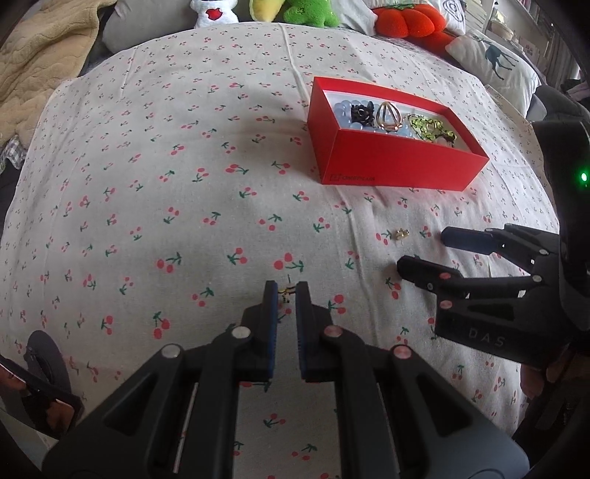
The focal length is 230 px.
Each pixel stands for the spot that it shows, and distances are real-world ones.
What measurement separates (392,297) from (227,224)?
124 mm

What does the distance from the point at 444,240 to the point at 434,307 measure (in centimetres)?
6.2

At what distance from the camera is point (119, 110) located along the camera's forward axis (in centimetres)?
22.8

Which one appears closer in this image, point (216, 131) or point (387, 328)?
point (387, 328)

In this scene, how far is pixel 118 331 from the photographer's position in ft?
0.36

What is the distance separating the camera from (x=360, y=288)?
0.14 m

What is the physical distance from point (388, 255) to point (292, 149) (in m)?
0.12

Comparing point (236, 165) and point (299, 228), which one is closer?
point (299, 228)

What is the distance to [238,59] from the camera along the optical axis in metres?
0.28

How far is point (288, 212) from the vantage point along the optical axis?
0.16m

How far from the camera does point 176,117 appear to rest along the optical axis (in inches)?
8.30

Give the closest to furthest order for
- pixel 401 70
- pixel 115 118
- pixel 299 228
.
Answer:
pixel 299 228, pixel 115 118, pixel 401 70

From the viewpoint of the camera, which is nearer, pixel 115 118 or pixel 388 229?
pixel 388 229

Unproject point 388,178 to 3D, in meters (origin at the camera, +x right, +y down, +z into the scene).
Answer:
(0.090, -0.047, 0.179)

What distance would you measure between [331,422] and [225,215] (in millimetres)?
151

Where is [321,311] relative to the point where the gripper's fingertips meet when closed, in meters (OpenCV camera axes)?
(0.016, -0.001, -0.038)

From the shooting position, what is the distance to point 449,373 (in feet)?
0.34

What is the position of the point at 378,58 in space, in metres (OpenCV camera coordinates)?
(0.184, -0.345, 0.323)

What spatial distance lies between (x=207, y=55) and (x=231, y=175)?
0.938 ft

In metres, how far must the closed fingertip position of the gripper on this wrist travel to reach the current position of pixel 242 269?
0.03

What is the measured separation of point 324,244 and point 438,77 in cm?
54.3

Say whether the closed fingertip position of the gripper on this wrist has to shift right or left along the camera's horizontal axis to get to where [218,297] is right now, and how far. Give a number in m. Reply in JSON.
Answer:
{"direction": "left", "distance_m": 0.040}

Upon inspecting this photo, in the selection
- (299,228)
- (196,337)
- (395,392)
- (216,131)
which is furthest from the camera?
(216,131)

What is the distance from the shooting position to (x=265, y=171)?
175 mm

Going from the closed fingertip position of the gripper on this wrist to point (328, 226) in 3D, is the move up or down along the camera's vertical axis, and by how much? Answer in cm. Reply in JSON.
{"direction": "up", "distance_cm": 3.9}

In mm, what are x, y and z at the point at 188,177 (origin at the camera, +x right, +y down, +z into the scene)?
(-78, -44, 168)

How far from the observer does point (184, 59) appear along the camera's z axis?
0.27m
